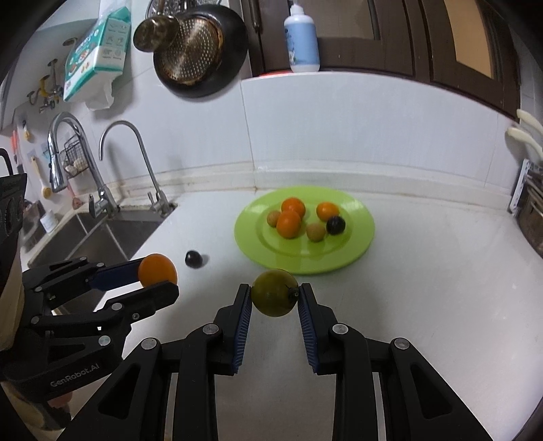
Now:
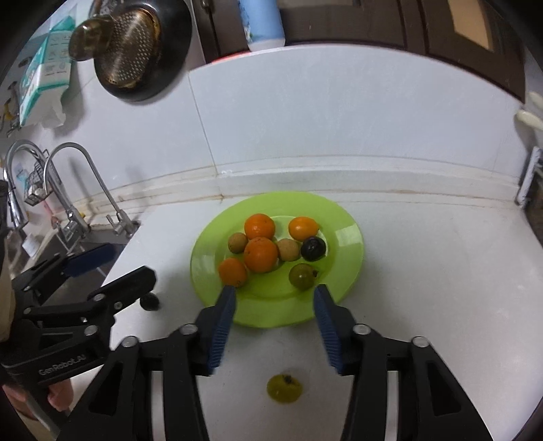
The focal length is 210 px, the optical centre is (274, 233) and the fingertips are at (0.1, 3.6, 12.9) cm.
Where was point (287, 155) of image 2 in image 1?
[315, 158]
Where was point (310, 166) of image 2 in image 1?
[332, 168]
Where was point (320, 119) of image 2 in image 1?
[343, 131]
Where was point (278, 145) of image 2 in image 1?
[308, 149]
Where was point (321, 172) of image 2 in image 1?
[341, 174]
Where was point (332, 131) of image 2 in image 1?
[351, 141]
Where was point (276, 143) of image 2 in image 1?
[306, 147]
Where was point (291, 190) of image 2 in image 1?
[315, 187]
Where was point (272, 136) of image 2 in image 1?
[304, 141]
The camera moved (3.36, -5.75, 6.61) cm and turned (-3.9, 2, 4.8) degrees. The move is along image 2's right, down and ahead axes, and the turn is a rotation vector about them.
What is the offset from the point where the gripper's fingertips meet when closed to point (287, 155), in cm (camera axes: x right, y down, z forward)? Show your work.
In image 1: (315, 158)
Lens distortion: too large to triangulate
Depth ≈ 33.2 cm
Right of the camera ≈ 2.3 cm
Down from the camera ≈ -13.0 cm
Offset = (right, down, depth) - fingertips = (2.3, -13.0, 33.2) - (0.1, 3.6, 12.9) = (2.2, -16.6, 20.3) cm
Between the fingers? no
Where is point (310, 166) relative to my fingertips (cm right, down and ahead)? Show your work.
In image 1: (332, 168)
Lens distortion: too large to triangulate
Depth ≈ 33.6 cm
Right of the camera ≈ 6.0 cm
Down from the camera ≈ -11.1 cm
Offset = (right, down, depth) - fingertips = (6.0, -11.1, 33.6) - (0.1, 3.6, 12.9) = (5.9, -14.7, 20.7) cm
Between the fingers? no
